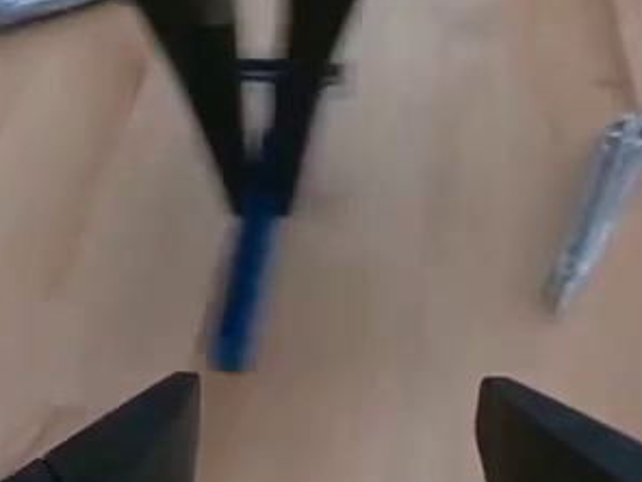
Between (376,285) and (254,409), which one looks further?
(376,285)

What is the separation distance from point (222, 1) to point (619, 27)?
0.187 meters

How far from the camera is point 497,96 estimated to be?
0.868ft

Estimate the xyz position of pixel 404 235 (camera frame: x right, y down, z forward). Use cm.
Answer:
(2.6, -0.1, 22.4)

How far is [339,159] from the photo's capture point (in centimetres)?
24.5

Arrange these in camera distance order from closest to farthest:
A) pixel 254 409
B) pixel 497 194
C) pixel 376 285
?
pixel 254 409, pixel 376 285, pixel 497 194

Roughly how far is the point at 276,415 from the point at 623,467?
122 mm

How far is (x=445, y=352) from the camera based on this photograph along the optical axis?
0.649ft

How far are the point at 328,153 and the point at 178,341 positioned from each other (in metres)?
0.088

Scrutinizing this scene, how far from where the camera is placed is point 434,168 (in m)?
0.242

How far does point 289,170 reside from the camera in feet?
0.594

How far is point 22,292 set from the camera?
20.9cm

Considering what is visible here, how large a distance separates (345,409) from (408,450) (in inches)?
0.77

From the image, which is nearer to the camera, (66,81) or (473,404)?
(473,404)

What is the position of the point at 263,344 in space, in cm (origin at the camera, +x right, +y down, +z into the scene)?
(-1.7, 2.9, 19.9)

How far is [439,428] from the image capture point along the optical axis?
184mm

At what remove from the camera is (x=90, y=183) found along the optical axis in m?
0.238

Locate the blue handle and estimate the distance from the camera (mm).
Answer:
(246,287), 171 mm
